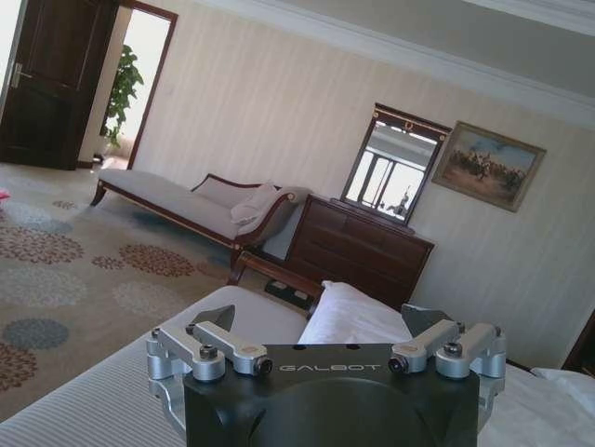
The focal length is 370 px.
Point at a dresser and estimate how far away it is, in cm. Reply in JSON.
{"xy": [346, 244], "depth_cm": 324.6}
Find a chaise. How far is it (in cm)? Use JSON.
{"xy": [203, 209], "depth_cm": 335.9}
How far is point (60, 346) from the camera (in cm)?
160.3
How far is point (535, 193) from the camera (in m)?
3.31
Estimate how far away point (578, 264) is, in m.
3.28
